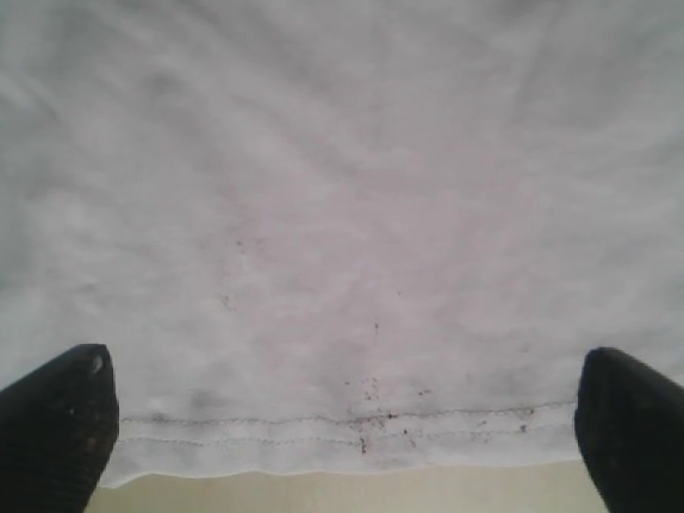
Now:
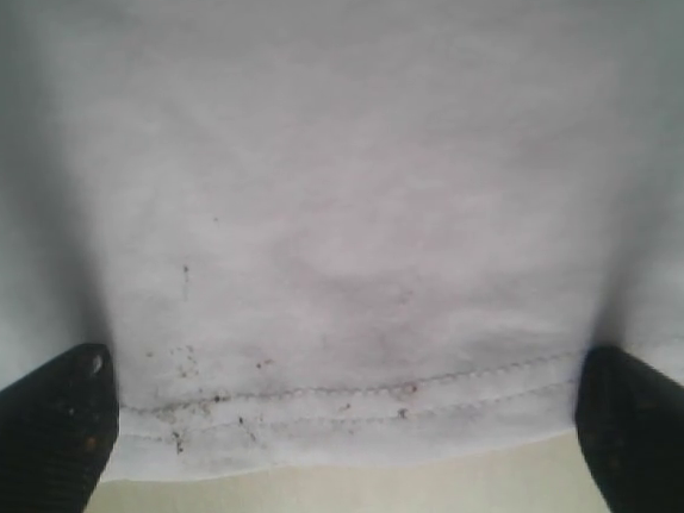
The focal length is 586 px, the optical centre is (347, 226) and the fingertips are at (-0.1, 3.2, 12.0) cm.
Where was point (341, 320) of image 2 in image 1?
[481, 363]
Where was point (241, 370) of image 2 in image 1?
[408, 396]
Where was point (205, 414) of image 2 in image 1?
[381, 427]
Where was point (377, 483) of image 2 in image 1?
[500, 480]
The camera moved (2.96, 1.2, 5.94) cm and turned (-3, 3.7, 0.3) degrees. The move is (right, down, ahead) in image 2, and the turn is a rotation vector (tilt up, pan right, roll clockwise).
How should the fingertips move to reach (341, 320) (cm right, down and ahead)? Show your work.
In image 1: (481, 363)
Lens distortion: small
With the camera's turn undone = (481, 363) rotated by (3, -3.7, -0.3) degrees = (441, 329)
Shift in x = 441 − 341 = 100 px
Pixels from centre = 441 − 347 = 94 px
Depth = (focal length × move right − pixels from centre × move ahead) / shift = (586 × 2.96 − 94 × 5.94) / 100 = (1734.56 − 558.36) / 100 = 1176.2 / 100 = 11.8 cm
Right of the camera = (x − centre x) × depth / focal length = (341 − 347) × 11.8 / 586 = -0.1 cm
Down from the camera = (y − centre y) × depth / focal length = (320 − 226) × 11.8 / 586 = 1.9 cm
Offset = (right, down, depth) − fingertips = (-0.1, 1.9, 11.8) − (-0.1, 3.2, 12.0) = (0.0, -1.3, -0.2) cm
Would closing now pinch that exact spot? maybe
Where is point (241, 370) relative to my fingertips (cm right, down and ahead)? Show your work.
In image 1: (408, 396)
Lens distortion: small
With the camera's turn undone = (408, 396) rotated by (3, -3.7, -0.3) degrees = (370, 362)
Shift in x = 370 − 241 = 129 px
Pixels from centre = 370 − 347 = 23 px
Depth = (focal length × move right − pixels from centre × move ahead) / shift = (586 × 2.96 − 23 × 5.94) / 129 = (1734.56 − 136.62) / 129 = 1597.94 / 129 = 12.4 cm
Right of the camera = (x − centre x) × depth / focal length = (241 − 347) × 12.4 / 586 = -2.2 cm
Down from the camera = (y − centre y) × depth / focal length = (370 − 226) × 12.4 / 586 = 3.0 cm
Offset = (right, down, depth) − fingertips = (-2.2, 3.0, 12.4) − (-0.1, 3.2, 12.0) = (-2.1, -0.2, 0.4) cm
Would closing now pinch that exact spot? maybe
